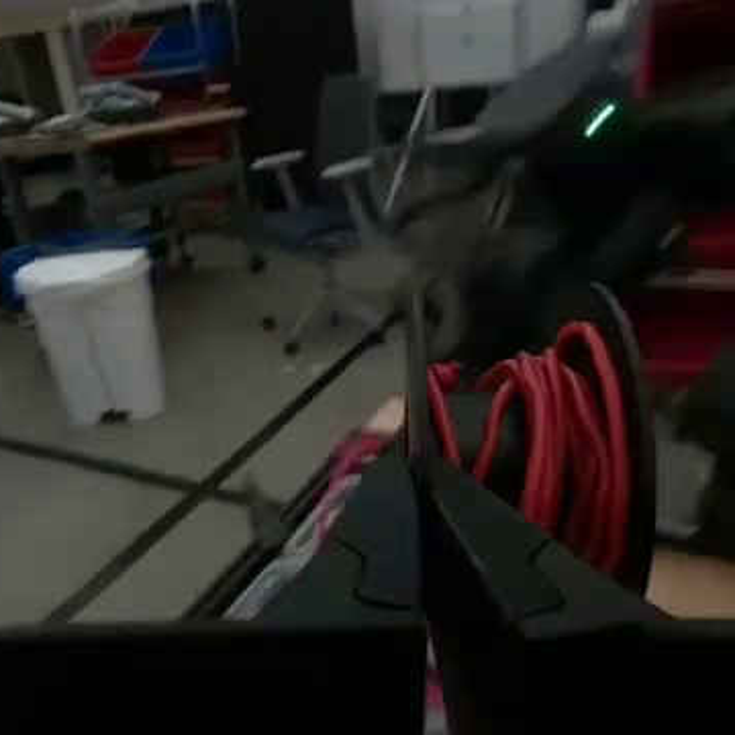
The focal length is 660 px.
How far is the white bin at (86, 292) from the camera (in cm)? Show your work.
Real size ≈ 61.9 cm
Edge pixels: (79, 255), (101, 417)
Size in pixels = √((101 - 79)² + (417 - 255)²) = 163 px
Distance from the camera = focal length × real size / size in pixels = 660 × 61.9 / 163 = 250.6 cm
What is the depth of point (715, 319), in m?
1.749
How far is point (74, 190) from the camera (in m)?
3.402
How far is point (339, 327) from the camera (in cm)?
324.4
